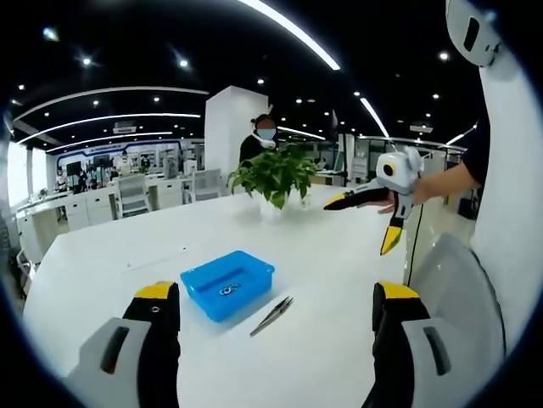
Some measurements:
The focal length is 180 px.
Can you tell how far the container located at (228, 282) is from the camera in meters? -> 0.372m
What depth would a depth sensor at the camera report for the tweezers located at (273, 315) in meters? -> 0.284m
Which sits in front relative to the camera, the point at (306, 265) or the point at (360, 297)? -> the point at (360, 297)
